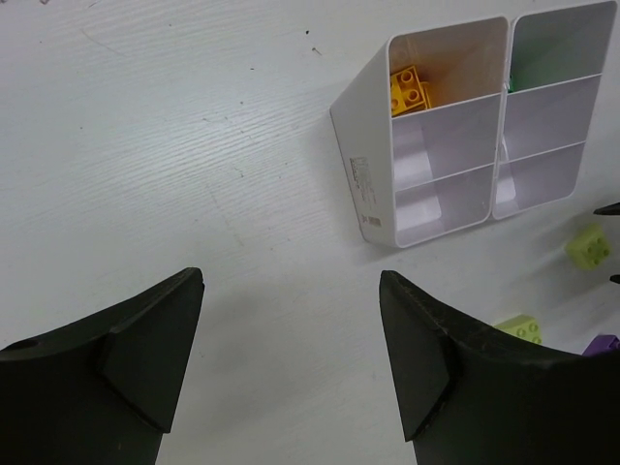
Query: Quick one: depth of the yellow lego near (521, 326)? Tell me briefly.
Result: I'd estimate 40.5 centimeters.
Query: narrower than 7 centimeters, the green lego near (588, 249)?
Result: Yes.
Query: So how far away from us is the green lego near (588, 249) in this picture? Tell me briefly.
Result: I'd estimate 42.2 centimeters.
